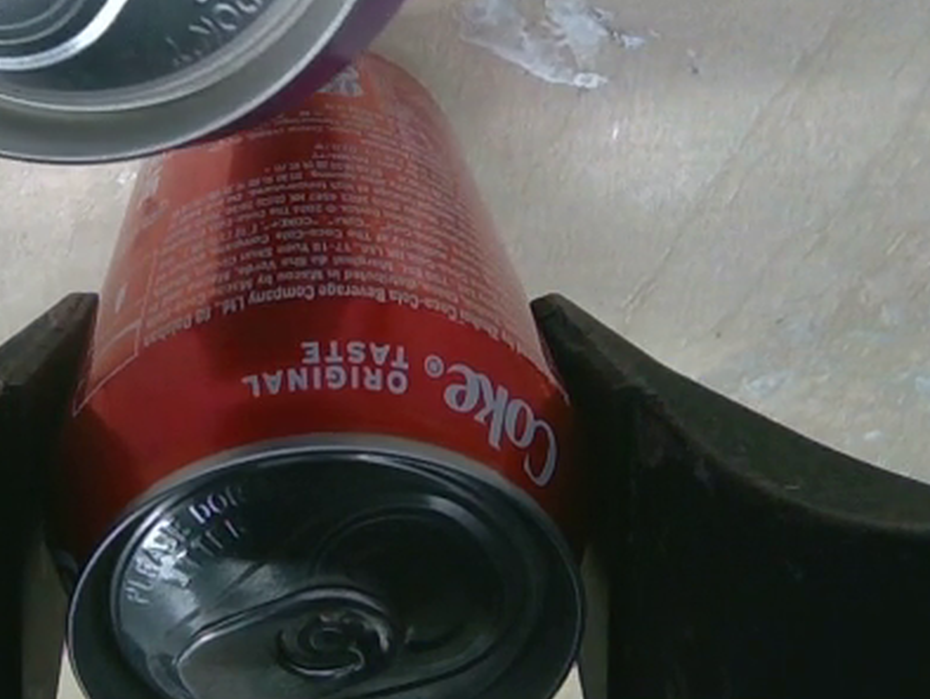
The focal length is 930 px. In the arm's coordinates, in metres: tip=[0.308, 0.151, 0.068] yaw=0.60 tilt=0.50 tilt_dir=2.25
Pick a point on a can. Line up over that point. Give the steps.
Can: at (322, 466)
Going straight down, the gripper lands at: (322, 316)
Error right in the image: about 0.004 m
Error up in the image: about 0.018 m (measured parallel to the ground, though from here the point appears below the landing spot)
Image right, in the arm's axes = (cos(yaw), sin(yaw)) = (cos(0.60), sin(0.60)) = (0.825, 0.565)
Image up, in the arm's axes = (-sin(yaw), cos(yaw)) = (-0.565, 0.825)
Move = error right * image right + error up * image up = 0.004 * (0.825, 0.565) + 0.018 * (-0.565, 0.825) = (-0.007, 0.017) m
Target = tip + move = (0.308, 0.151) + (-0.007, 0.017) = (0.301, 0.168) m
Distance to move = sqrt((-0.007)^2 + 0.017^2) = 0.018 m
Lined up to begin with (within 0.02 m)? 0.018 < 0.02, so yes
